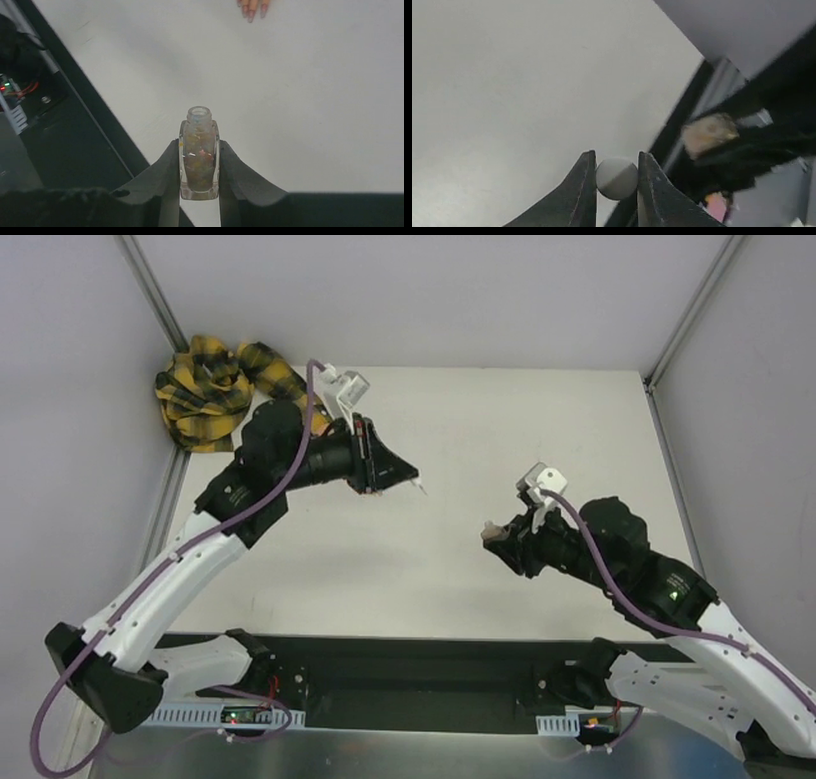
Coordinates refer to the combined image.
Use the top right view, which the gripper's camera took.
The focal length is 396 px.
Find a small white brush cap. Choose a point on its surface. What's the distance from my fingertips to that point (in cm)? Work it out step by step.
Where the fingertips would meet: at (617, 160), depth ≈ 14.9 cm
Small white brush cap: at (616, 177), depth ≈ 12.9 cm
Forward = object depth − fingertip depth = 12.9 − 14.9 = -2.0 cm
Right of the fingertips ≈ 0.0 cm
Down from the fingertips ≈ 0.3 cm
Distance = √(forward² + right² + down²) = √((-2.0)² + 0.0² + 0.3²) = 2.0 cm
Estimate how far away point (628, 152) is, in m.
0.60
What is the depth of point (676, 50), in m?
0.75
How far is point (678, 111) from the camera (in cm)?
69.5
